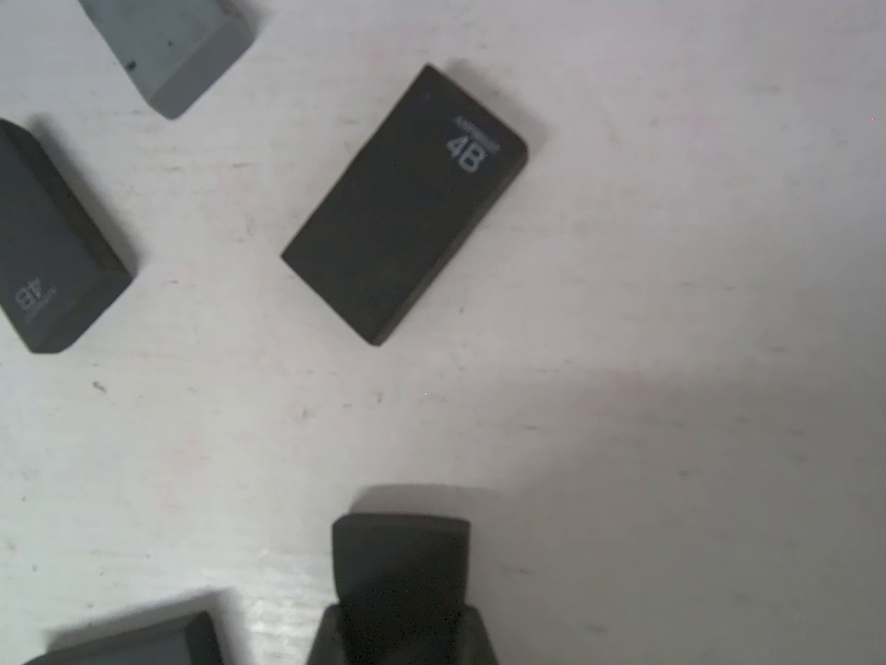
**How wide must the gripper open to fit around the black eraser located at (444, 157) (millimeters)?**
Just about 24 millimeters.

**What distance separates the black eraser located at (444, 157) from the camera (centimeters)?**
8.8 centimeters, roughly.

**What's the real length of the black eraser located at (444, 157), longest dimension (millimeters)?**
Around 42 millimeters long.

